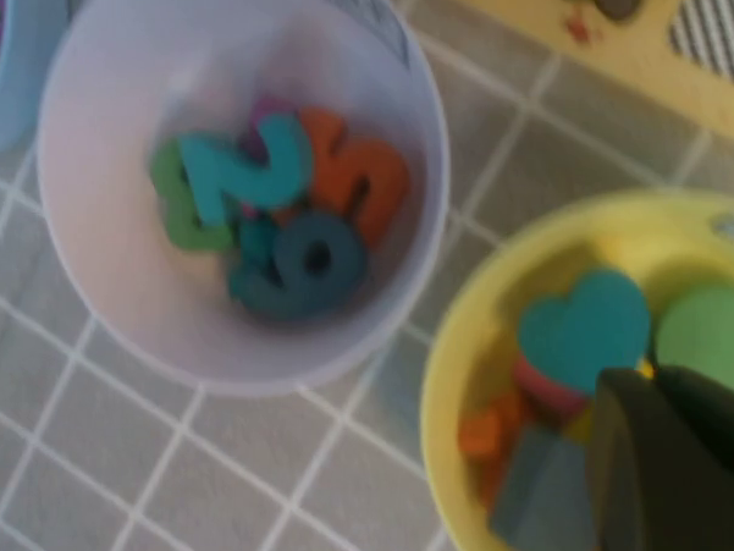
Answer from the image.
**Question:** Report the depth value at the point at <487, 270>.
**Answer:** 7.5 in.

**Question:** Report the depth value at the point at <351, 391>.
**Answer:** 9.9 in.

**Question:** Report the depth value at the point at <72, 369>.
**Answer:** 10.8 in.

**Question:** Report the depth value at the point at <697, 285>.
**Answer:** 8.5 in.

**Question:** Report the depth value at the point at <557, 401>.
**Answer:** 8.4 in.

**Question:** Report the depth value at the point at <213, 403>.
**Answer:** 10.4 in.

